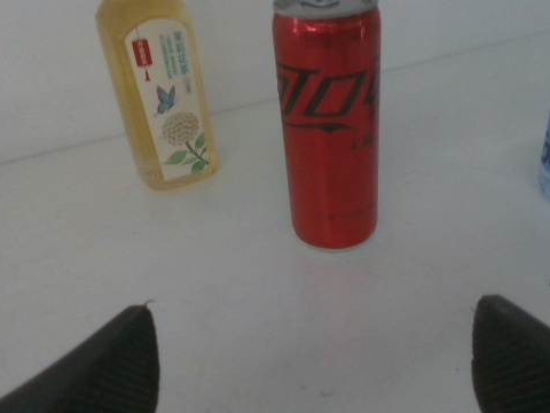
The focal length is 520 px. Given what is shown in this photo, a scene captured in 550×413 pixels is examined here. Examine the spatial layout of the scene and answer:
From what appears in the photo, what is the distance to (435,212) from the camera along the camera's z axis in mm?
364

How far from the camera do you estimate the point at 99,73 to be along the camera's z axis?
489 mm

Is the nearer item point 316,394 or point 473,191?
point 316,394

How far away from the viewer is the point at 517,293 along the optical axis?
0.289 m

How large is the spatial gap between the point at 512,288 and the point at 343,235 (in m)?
0.102

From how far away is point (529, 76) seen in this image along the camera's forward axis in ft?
1.883

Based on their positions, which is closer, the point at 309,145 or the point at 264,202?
the point at 309,145

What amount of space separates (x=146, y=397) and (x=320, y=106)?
0.189 meters

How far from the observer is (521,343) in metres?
0.093

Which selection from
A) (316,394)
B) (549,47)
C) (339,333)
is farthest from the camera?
(549,47)

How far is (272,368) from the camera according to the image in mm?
262

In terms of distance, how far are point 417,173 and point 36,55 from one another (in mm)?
340

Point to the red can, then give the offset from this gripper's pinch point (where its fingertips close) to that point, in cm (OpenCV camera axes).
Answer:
[328, 127], offset (1.9, -7.1, 15.6)

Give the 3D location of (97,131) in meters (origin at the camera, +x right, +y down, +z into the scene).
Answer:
(-0.172, -0.073, 0.517)

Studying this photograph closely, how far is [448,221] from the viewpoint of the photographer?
1.161 feet

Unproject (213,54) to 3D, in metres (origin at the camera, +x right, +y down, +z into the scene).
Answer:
(-0.061, -0.151, 0.520)

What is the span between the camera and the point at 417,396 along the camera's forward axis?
0.240 metres
